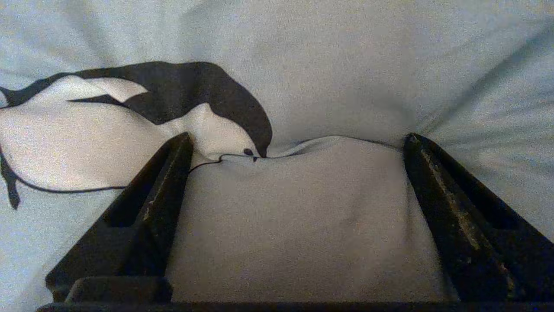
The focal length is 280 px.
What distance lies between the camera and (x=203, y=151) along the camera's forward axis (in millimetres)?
118

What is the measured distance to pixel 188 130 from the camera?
4.56 inches

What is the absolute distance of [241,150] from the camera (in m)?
0.114
